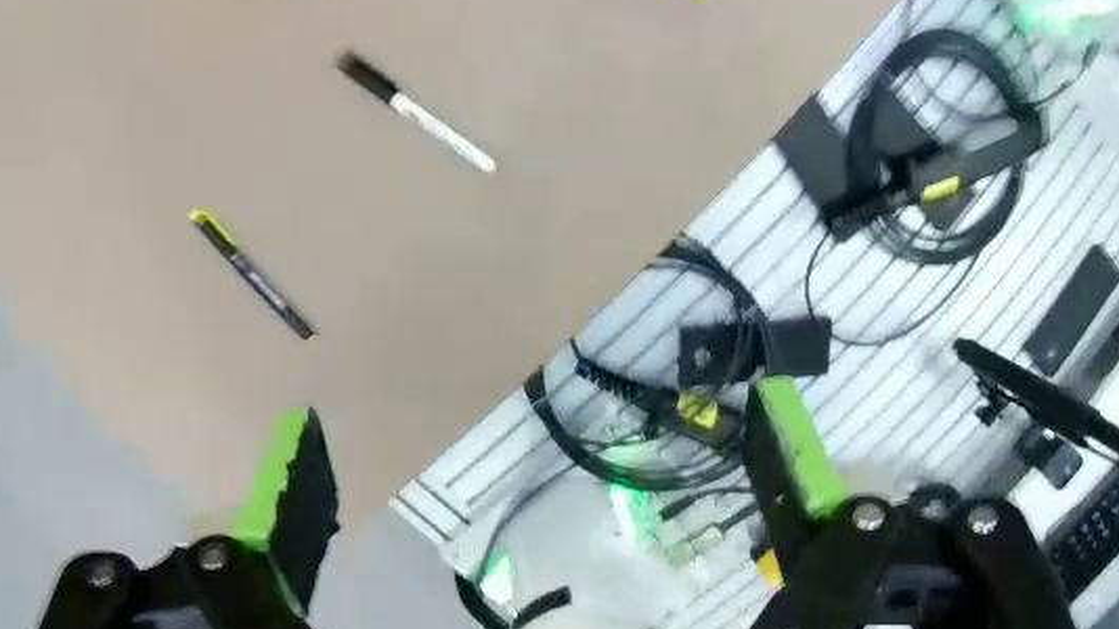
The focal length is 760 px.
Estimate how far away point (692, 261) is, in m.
0.682
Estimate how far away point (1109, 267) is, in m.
0.671
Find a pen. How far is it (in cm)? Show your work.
Position in the image: (202, 219)
Opposite edges: (196, 211), (308, 339)
Size in pixels = √((308 − 196)² + (339 − 211)²) = 170 px
True size ≈ 13.2 cm
Depth = focal length × true size / size in pixels = 760 × 13.2 / 170 = 59.0 cm
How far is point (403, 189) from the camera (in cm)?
54.7
